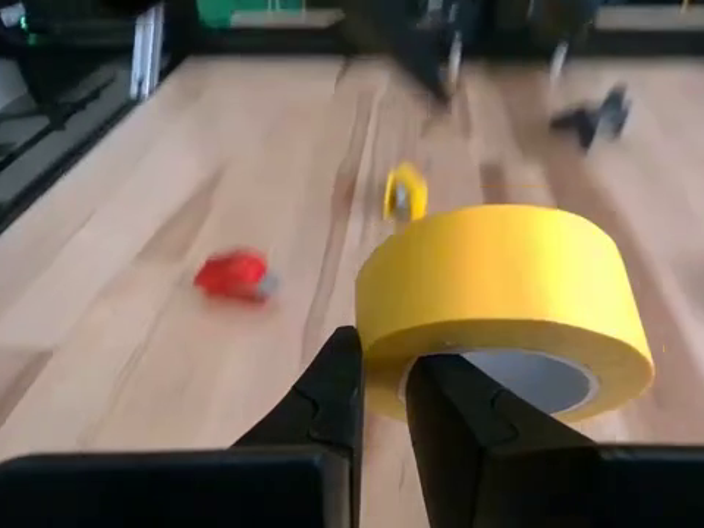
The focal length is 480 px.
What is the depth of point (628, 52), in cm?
50.8
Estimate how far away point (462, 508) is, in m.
0.066
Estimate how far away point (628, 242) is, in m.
0.284
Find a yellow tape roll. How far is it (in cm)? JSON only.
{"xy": [496, 285], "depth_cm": 8.3}
